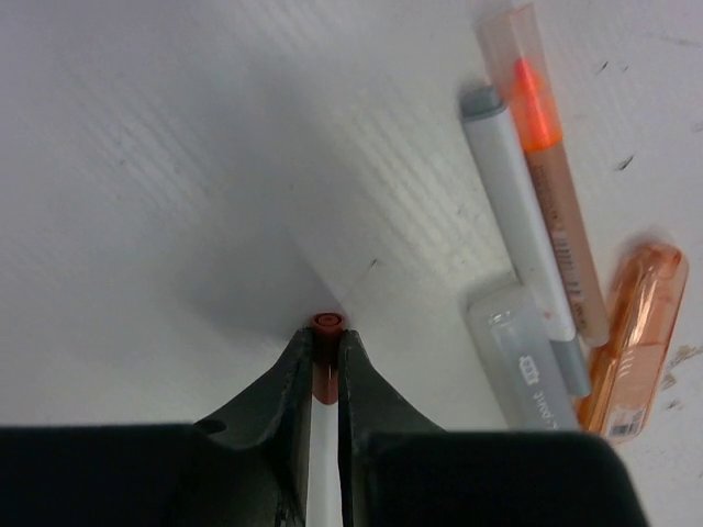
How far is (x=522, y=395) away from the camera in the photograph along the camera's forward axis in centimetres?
16.0

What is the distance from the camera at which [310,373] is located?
0.120 metres

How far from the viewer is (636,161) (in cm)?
14.2

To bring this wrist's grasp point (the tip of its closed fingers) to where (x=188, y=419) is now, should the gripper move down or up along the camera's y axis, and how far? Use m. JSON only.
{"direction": "down", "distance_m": 0.033}

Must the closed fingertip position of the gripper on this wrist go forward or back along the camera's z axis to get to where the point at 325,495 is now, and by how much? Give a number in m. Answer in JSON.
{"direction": "forward", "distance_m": 0.034}

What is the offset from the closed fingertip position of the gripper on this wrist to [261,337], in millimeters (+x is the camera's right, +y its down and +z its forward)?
(-25, 0, 1)

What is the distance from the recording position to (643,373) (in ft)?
0.527

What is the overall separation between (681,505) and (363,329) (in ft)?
0.656

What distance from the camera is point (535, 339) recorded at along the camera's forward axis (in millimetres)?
154

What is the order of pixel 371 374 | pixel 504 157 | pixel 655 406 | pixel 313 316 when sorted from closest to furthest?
pixel 371 374 → pixel 504 157 → pixel 313 316 → pixel 655 406

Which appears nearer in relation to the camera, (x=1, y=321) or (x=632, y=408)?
(x=1, y=321)

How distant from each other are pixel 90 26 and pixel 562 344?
0.575 feet

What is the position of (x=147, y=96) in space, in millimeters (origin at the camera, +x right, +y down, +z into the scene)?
(-58, -47, 116)

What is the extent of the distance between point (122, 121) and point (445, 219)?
0.100 metres

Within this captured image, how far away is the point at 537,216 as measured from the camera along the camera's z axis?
136 mm

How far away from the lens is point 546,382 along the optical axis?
158 mm

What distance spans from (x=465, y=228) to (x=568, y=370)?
0.230 ft

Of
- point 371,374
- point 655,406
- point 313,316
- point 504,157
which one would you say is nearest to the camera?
point 371,374

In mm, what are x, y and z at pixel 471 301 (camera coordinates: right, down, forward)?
(41, 12, 154)

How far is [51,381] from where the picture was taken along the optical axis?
14.6cm

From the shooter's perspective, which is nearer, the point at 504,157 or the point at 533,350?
the point at 504,157

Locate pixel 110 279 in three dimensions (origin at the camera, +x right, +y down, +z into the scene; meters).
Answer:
(-0.079, 0.004, 0.135)

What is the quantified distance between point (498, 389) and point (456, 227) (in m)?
0.068

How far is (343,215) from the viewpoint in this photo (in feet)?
0.446

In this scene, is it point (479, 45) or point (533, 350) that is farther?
point (533, 350)

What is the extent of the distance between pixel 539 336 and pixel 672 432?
4.01 inches

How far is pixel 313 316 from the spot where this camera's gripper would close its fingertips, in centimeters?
1.0
